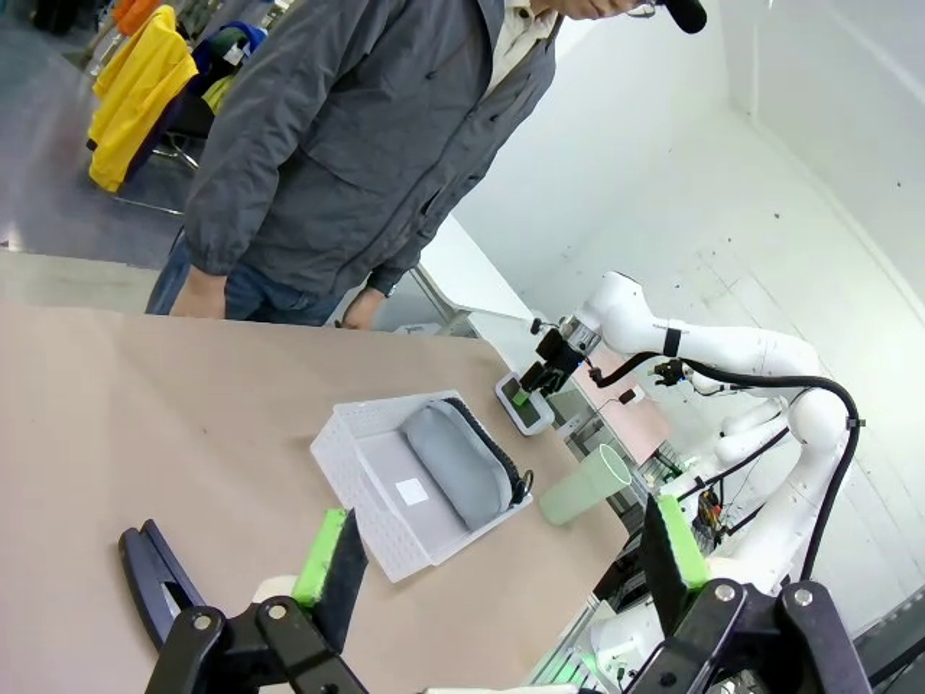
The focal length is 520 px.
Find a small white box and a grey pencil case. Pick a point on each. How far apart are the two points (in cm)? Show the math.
Small white box: pixel (522, 404), depth ≈ 108.7 cm
Grey pencil case: pixel (457, 463), depth ≈ 69.9 cm
Offset in the image plane ≈ 13.7 cm
Depth offset = 108.7 - 69.9 = 38.8 cm
Total distance = sqrt(offset in the image plane^2 + depth offset^2) = sqrt(13.7^2 + 38.8^2) = 41.1 cm
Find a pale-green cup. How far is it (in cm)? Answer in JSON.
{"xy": [584, 485], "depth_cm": 89.9}
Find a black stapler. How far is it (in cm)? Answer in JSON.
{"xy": [152, 579], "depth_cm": 33.9}
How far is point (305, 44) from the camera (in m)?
0.519
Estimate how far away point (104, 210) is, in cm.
205.7
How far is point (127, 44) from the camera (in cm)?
196.6
